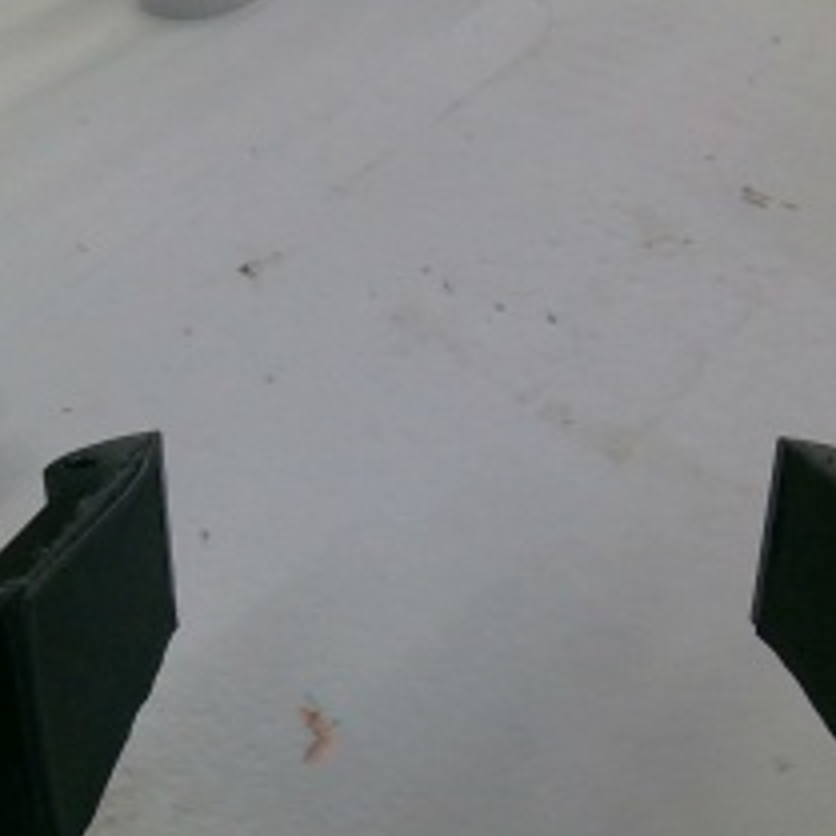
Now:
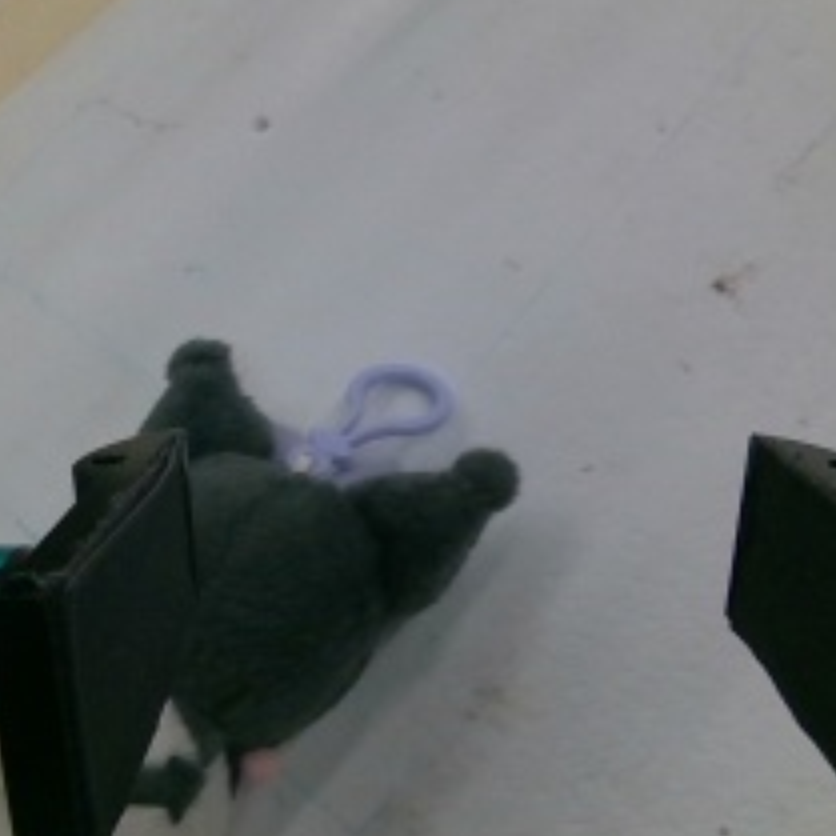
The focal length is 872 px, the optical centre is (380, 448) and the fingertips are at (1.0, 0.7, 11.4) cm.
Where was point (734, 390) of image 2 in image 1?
[220, 351]
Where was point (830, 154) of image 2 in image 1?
[382, 173]
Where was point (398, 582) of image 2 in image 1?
out of view
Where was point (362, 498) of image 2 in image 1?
out of view
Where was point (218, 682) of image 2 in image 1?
out of view
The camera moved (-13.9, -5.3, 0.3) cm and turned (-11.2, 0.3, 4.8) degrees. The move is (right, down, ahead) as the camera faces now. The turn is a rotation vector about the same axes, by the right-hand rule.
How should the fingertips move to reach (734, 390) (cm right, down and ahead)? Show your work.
Same point in image 1: (220, 351)
Lens distortion: small
With the camera's turn undone = (220, 351) rotated by (11.2, -0.3, -4.8) degrees = (193, 187)
Shift in x = 193 − 734 = -541 px
Pixels from centre = 193 − 380 = -187 px
Depth = (focal length × move right − pixels from centre × move ahead) ÷ shift = (872 × (-13.9) − (-187) × 0.3) ÷ (-541) = (-12120.8 − (-56.1)) ÷ (-541) = -12064.7 ÷ (-541) = 22.3 cm
Right of the camera = (x − centre x) × depth ÷ focal length = (734 − 380) × 22.3 ÷ 872 = 9.1 cm
Down from the camera = (y − centre y) × depth ÷ focal length = (390 − 448) × 22.3 ÷ 872 = -1.5 cm
From the fingertips = (right, down, depth) − fingertips = (9.1, -1.5, 22.3) − (1.0, 0.7, 11.4) = (8.1, -2.2, 10.9) cm
Would closing now pinch that exact spot? no
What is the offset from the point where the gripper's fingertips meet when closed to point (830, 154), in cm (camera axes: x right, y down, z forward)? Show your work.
Same point in image 1: (382, 173)
Lens distortion: small
With the camera's turn undone = (382, 173) rotated by (11.2, -0.3, -4.8) degrees = (345, -28)
Shift in x = 345 − 830 = -485 px
Pixels from centre = 345 − 380 = -35 px
Depth = (focal length × move right − pixels from centre × move ahead) ÷ shift = (872 × (-13.9) − (-35) × 0.3) ÷ (-485) = (-12120.8 − (-10.5)) ÷ (-485) = -12110.3 ÷ (-485) = 25.0 cm
Right of the camera ≈ 13.1 cm
Down from the camera ≈ -8.5 cm
From the fingertips = (right, down, depth) − fingertips = (13.1, -8.5, 25.0) − (1.0, 0.7, 11.4) = (12.1, -9.2, 13.6) cm
Would closing now pinch that exact spot? no
